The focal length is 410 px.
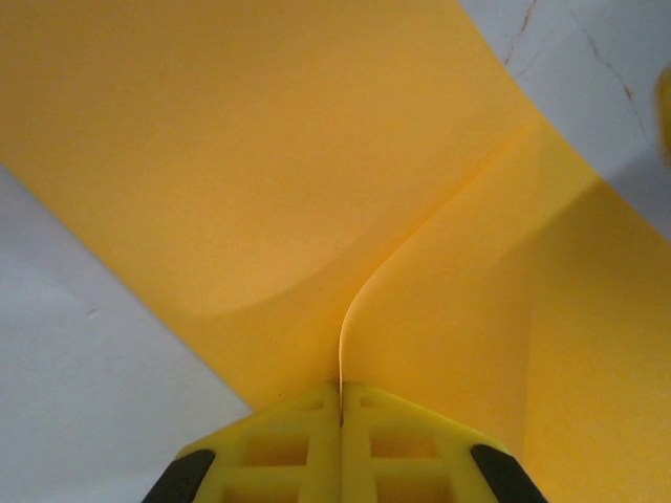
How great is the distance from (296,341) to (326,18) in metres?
0.07

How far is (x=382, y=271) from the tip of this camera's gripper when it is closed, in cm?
3.2

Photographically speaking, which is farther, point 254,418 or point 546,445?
point 546,445

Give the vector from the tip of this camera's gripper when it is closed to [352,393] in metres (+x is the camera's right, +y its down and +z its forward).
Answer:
(0.002, -0.006, -0.010)

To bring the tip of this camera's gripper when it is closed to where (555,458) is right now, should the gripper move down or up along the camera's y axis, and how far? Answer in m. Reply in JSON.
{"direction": "down", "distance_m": 0.019}

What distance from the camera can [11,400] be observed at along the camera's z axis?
0.271 ft

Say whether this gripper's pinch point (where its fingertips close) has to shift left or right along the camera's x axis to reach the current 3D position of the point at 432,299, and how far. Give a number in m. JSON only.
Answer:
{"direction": "right", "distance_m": 0.022}

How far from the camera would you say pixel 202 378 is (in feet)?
0.29

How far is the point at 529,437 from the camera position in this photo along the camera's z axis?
105 mm

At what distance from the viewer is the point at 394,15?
9.5 centimetres

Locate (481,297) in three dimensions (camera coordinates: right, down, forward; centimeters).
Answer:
(3.6, 1.1, 10.2)

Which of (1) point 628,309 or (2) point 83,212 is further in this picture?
(1) point 628,309

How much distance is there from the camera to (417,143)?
97 millimetres

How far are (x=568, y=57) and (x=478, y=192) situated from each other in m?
0.04

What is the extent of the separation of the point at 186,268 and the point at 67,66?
0.155 ft

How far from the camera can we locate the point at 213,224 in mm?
89

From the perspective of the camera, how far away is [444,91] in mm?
98

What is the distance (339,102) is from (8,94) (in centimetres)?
6.7

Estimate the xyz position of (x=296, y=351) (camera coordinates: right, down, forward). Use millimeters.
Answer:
(-9, 23, 93)

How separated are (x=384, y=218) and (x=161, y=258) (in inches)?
1.96

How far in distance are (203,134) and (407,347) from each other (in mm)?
67

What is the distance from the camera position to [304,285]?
0.306ft

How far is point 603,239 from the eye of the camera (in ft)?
0.35

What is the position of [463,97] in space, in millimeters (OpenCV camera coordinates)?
(31, -37, 99)
